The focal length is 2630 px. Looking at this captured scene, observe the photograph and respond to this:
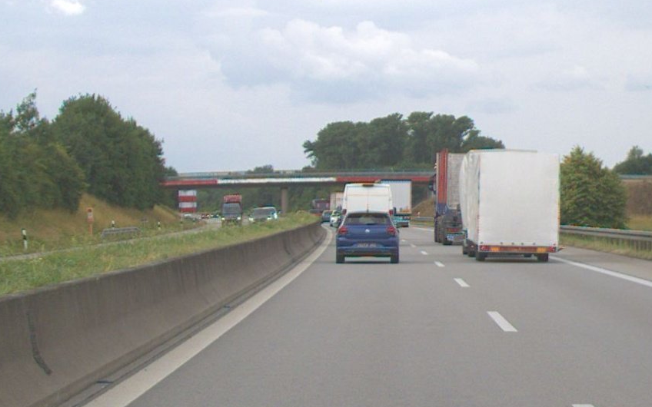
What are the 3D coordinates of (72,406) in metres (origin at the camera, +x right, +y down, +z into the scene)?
(-1.85, 1.47, 19.30)

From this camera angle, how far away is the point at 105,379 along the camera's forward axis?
2154 centimetres

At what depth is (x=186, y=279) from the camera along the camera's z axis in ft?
104

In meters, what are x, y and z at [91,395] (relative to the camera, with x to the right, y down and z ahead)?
(-1.80, 1.47, 20.31)

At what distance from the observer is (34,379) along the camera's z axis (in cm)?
1844

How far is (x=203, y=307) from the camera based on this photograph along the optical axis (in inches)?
1280

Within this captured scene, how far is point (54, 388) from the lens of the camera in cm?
1884

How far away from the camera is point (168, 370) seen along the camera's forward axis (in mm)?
23862

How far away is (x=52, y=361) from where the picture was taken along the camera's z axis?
19.6 metres

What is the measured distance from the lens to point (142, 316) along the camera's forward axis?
2615 centimetres

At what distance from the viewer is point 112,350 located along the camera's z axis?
74.9 feet
